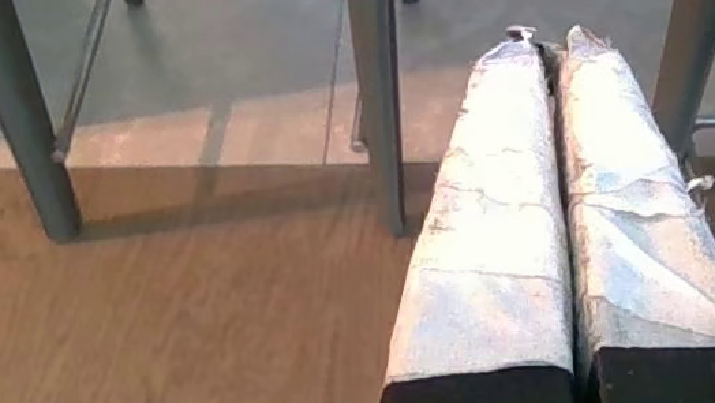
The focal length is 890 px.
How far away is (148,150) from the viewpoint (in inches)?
42.95

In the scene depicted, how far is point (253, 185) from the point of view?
1.041m

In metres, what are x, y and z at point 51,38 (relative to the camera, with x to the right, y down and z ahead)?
(-0.417, -0.227, 1.256)

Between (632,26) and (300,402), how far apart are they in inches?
27.13

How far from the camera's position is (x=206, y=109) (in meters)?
1.132

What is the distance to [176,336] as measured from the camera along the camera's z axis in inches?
35.98

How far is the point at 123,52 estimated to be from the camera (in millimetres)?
1219

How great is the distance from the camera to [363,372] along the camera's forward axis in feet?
2.862

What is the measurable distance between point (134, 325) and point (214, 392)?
120 millimetres

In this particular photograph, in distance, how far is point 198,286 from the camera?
37.44 inches

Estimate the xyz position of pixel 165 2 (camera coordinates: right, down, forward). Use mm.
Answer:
(-272, -289, 1290)

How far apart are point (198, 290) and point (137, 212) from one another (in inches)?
5.42

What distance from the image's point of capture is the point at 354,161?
1051mm

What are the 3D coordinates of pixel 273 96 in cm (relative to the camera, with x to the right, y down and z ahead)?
(-10.3, -13.6, 113.9)

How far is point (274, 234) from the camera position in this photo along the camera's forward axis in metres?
0.989

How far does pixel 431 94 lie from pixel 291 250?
11.46 inches
